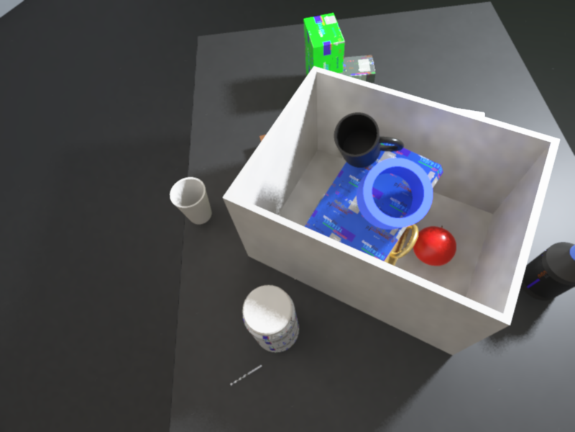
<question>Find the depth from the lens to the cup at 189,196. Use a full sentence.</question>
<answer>From the lens, the cup at 189,196 is about 30.6 inches away.</answer>
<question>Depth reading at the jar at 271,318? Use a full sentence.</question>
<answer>The camera depth at the jar at 271,318 is 21.4 inches.</answer>
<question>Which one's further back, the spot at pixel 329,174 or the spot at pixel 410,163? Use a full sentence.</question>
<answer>Of the spot at pixel 329,174 and the spot at pixel 410,163, the camera is farther from the spot at pixel 329,174.</answer>
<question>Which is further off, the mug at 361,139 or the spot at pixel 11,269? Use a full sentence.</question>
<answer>Out of the mug at 361,139 and the spot at pixel 11,269, the one further from the camera is the spot at pixel 11,269.</answer>
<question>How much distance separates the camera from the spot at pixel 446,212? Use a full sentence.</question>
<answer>Relative to the camera, the spot at pixel 446,212 sits at a depth of 29.6 inches.</answer>
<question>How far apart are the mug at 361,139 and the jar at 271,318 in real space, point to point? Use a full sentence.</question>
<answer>The distance separating the mug at 361,139 and the jar at 271,318 is roughly 13.1 inches.</answer>
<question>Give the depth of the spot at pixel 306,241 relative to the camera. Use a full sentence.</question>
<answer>The range from the camera to the spot at pixel 306,241 is 21.0 inches.</answer>
